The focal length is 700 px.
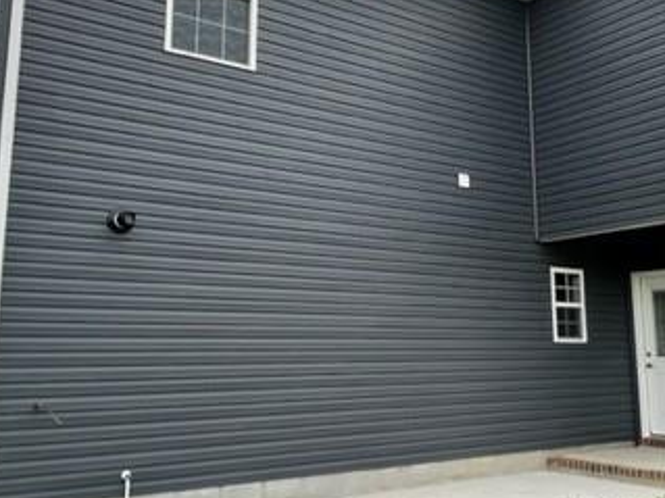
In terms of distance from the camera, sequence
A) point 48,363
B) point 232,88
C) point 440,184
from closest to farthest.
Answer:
point 48,363 → point 232,88 → point 440,184

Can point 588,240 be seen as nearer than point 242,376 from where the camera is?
No

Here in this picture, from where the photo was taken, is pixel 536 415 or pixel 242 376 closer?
pixel 242 376

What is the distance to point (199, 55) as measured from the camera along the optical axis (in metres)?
6.52

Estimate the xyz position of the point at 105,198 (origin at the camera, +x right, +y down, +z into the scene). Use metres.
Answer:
(-1.87, -0.43, 5.96)

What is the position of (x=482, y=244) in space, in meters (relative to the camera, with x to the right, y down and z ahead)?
(1.80, -0.06, 8.21)

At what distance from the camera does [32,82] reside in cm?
575

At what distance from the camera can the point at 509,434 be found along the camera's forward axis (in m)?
8.11

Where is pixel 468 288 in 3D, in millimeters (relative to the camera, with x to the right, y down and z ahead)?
(1579, 450, 8025)

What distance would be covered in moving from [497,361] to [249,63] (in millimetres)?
4356

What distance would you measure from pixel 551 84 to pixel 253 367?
5.12 m

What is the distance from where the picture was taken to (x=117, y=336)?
5.90 m

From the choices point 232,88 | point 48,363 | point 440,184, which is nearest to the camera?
point 48,363

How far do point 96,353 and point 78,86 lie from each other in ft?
7.21

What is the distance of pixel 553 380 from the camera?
8.56m

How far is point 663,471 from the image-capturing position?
276 inches

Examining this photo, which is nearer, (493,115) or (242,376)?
(242,376)

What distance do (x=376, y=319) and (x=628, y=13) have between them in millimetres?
4498

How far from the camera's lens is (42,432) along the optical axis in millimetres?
5564

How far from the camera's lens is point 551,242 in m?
8.70

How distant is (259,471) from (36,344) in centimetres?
223

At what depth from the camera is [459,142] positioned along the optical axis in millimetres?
8168

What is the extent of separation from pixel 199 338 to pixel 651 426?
627 cm
